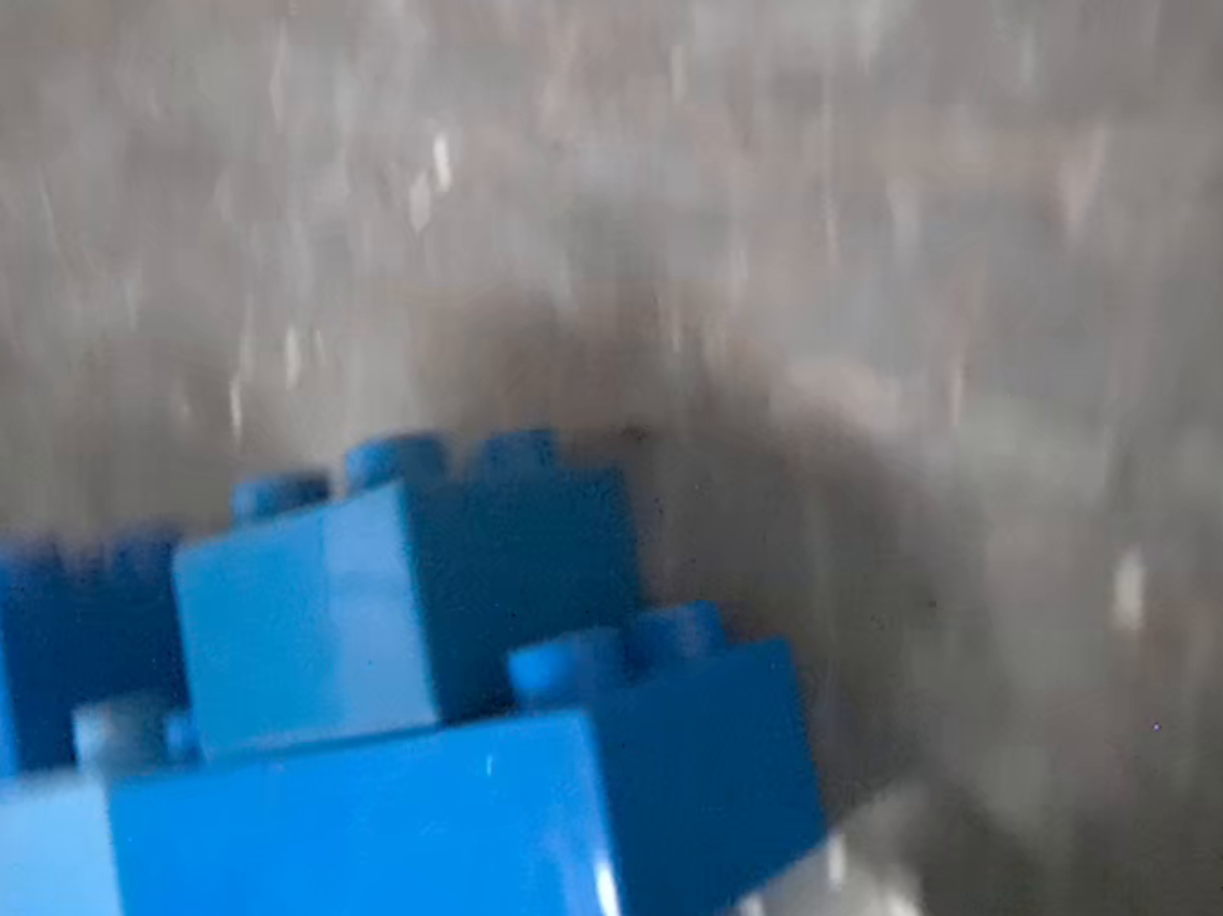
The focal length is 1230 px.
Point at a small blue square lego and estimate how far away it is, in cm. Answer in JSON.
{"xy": [356, 614], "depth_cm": 10.2}
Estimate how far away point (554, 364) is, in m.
0.13
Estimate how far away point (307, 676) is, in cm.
10.4
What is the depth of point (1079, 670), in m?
0.10
